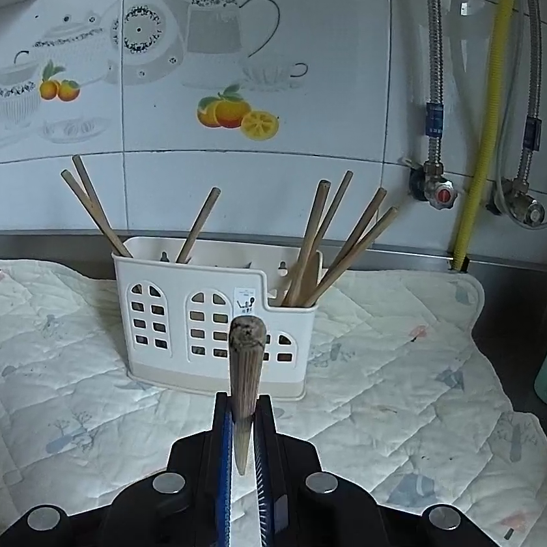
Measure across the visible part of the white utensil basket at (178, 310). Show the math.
Actual span ≈ 15.5 cm
Opposite edges: (206, 393), (217, 241)
Apparent span = √((217 − 206)² + (393 − 241)²) = 152 px
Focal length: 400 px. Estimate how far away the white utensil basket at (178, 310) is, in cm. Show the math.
Depth = focal length × actual span ÷ apparent span = 400 × 15.5 ÷ 152 = 40.8 cm
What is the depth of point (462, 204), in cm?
45.9
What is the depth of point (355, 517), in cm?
6.8
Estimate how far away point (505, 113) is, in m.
0.369
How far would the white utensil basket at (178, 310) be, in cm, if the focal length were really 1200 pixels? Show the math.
Depth = focal length × actual span ÷ apparent span = 1200 × 15.5 ÷ 152 = 122.4 cm
